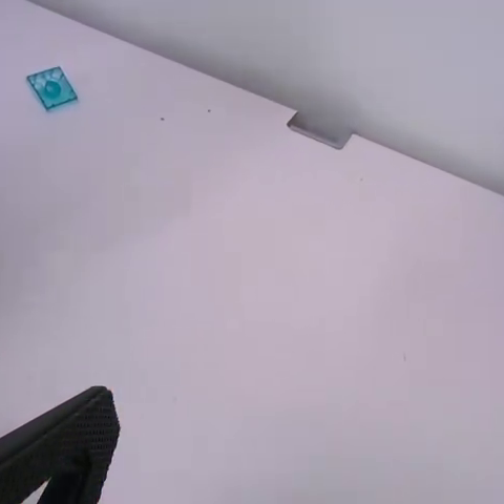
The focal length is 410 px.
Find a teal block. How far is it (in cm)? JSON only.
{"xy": [51, 89], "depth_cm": 40.4}
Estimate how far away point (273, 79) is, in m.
0.460
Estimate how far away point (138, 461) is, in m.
0.245
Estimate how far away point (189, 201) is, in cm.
35.9
